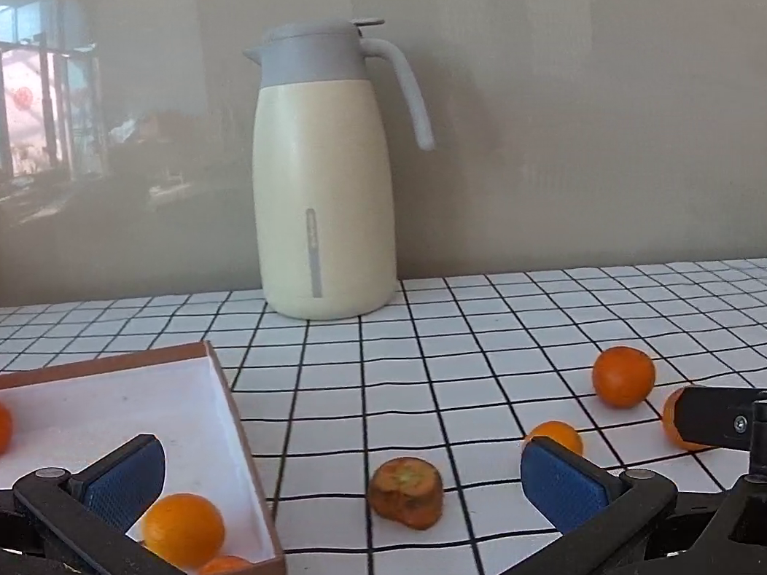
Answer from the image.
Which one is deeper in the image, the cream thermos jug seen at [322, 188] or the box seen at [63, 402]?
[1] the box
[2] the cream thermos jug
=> [2] the cream thermos jug
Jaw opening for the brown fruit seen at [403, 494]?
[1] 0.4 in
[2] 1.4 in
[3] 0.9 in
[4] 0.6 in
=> [2] 1.4 in
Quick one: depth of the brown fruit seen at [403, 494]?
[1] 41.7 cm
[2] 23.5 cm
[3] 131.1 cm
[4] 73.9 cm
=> [2] 23.5 cm
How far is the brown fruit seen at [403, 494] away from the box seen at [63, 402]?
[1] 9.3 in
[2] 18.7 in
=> [1] 9.3 in
